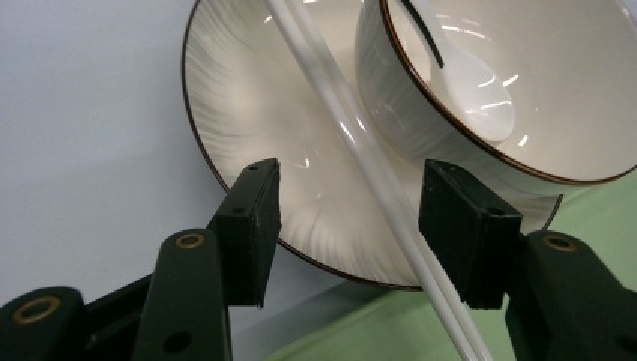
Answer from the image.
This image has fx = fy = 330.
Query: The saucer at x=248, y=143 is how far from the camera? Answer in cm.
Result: 14.4
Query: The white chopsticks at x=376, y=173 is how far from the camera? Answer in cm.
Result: 12.5
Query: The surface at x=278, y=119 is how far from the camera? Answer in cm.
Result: 15.5
